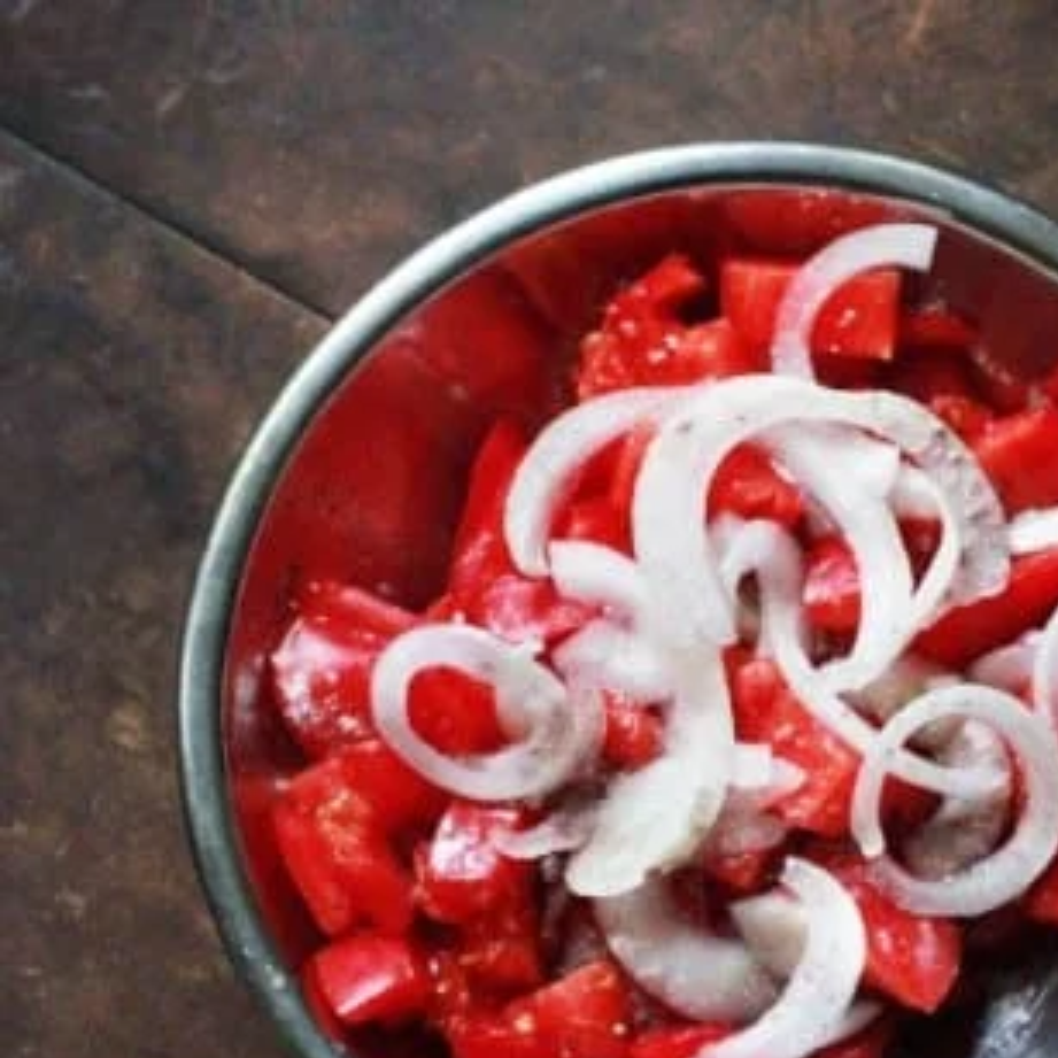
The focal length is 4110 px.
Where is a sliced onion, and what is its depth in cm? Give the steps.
Pixel: (763, 415)
Opposite edges: (639, 491), (997, 501)
Size in pixels = √((997 − 639)² + (501 − 491)²) = 358 px
True size ≈ 5.4 cm
Depth = focal length × true size / size in pixels = 4110 × 5.4 / 358 = 62.0 cm
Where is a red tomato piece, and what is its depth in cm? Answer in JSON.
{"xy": [1052, 587], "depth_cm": 63.6}
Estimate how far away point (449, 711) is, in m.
0.63
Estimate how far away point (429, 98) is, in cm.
68.6
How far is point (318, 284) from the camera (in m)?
0.68
